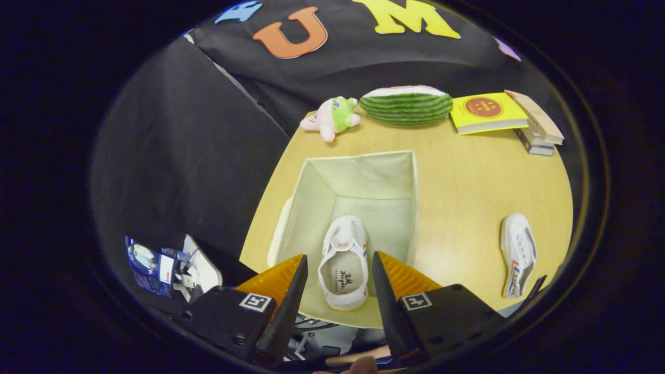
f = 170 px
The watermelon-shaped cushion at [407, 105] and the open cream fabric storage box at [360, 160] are 11.6 in apart.
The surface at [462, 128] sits 14.4 in from the camera.
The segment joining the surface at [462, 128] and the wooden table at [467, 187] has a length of 8.6 in.
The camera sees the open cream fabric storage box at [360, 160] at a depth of 10.5 in.
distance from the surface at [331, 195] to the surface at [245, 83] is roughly 35.9 in
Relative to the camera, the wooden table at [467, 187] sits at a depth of 12.6 in.
